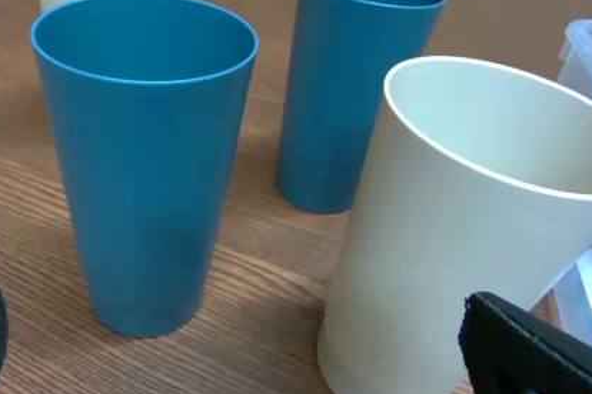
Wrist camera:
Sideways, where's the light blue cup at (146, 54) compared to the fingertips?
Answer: Best guess: 0.047 m left.
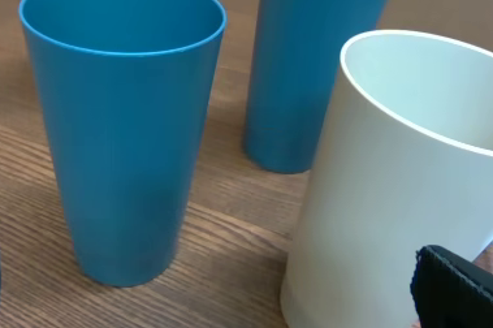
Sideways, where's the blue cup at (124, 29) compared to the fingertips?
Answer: Best guess: 0.048 m left.
